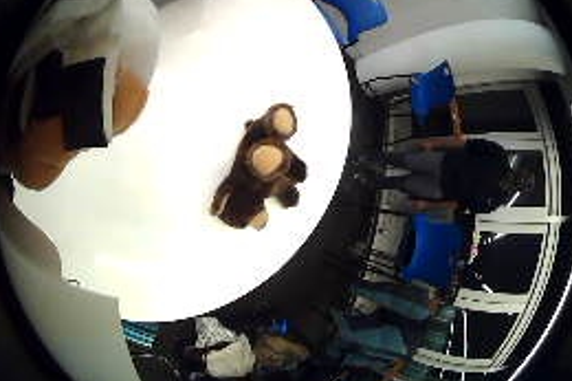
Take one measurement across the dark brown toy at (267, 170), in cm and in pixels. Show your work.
True size: about 18.7 cm
Opposite edges: (242, 228), (294, 113)
Apparent size = sqrt((294 - 242)^2 + (228 - 113)^2) = 126 px
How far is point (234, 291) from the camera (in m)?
0.290
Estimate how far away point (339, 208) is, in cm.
168.5
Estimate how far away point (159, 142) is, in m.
0.225
